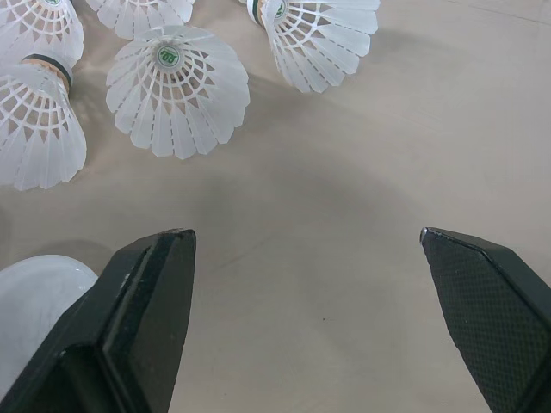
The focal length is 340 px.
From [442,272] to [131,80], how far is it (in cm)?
19.7

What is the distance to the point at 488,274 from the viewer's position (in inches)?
2.79

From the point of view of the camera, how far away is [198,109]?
0.189 metres

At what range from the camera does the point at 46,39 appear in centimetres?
22.1

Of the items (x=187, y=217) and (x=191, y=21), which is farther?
(x=191, y=21)

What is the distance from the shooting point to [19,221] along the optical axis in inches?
6.46

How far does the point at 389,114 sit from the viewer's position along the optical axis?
0.186m

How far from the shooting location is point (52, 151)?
0.599ft

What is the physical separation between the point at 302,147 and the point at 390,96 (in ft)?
0.205

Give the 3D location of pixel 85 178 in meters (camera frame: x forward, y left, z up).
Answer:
(0.174, 0.099, 0.015)

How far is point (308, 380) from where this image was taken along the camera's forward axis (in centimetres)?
11.8

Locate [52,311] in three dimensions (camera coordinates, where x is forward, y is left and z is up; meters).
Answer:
(0.143, 0.096, -0.044)

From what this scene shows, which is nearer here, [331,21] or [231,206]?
[231,206]

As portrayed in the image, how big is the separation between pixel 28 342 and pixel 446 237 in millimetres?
163

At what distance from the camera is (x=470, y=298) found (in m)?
0.077

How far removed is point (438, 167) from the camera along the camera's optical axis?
0.168m

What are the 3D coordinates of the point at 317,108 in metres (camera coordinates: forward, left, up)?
(0.189, -0.023, 0.056)

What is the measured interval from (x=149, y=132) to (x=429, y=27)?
188mm

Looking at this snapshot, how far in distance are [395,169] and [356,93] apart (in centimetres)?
5.5

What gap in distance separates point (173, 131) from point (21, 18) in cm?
15.6

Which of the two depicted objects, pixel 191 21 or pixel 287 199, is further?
pixel 191 21
